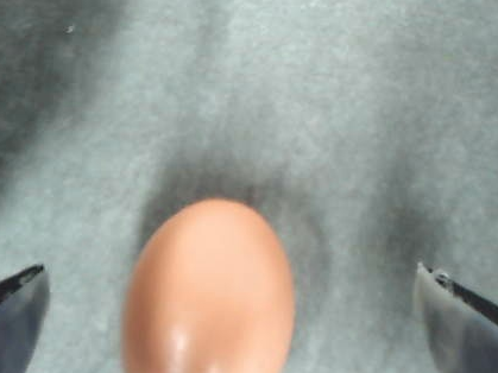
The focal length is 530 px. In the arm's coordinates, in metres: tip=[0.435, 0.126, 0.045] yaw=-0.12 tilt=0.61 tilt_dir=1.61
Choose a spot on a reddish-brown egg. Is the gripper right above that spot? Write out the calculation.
Reddish-brown egg: at (209, 321)
Spot straight below the gripper: (243, 279)
Offset right in the image ≈ -0.007 m
Offset up in the image ≈ -0.010 m
Image right, in the arm's axes = (cos(yaw), sin(yaw)) = (cos(-0.12), sin(-0.12)) = (0.993, -0.120)
Image up, in the arm's axes = (-sin(yaw), cos(yaw)) = (0.120, 0.993)
Move = offset right × image right + offset up × image up = -0.007 × (0.993, -0.120) + (-0.010) × (0.120, 0.993) = (-0.008, -0.009) m
Goal = tip + move = (0.435, 0.126) + (-0.008, -0.009) = (0.427, 0.117) m
Distance to move = √((-0.008)² + (-0.009)²) = 0.012 m
Lined up (within 0.02 m)? 0.012 < 0.02, so yes
